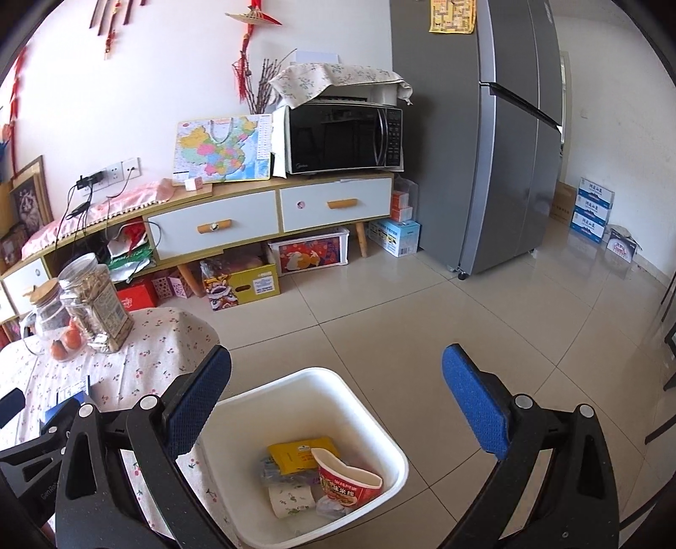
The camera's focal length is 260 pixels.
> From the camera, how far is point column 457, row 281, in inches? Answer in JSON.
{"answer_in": 40.8}
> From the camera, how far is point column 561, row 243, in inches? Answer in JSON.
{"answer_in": 55.5}
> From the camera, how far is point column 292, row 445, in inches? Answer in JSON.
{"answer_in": 16.2}
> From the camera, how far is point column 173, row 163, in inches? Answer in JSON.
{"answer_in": 33.3}
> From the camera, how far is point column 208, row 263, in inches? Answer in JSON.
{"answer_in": 35.7}
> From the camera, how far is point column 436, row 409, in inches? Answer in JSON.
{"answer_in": 22.0}
